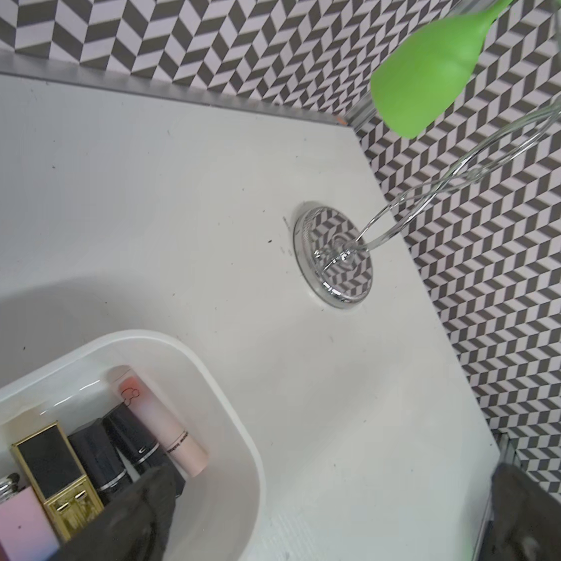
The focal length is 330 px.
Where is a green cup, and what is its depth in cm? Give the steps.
Position in the image: (425, 85)
Opposite edges: (429, 23), (474, 68)
Size in the image = √((474 − 429)² + (68 − 23)²) = 64 px
True size ≈ 5.9 cm
Depth = focal length × true size / size in the image = 330 × 5.9 / 64 = 30.4 cm
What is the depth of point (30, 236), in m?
0.259
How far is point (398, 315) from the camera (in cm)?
58.7
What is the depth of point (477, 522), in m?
0.547
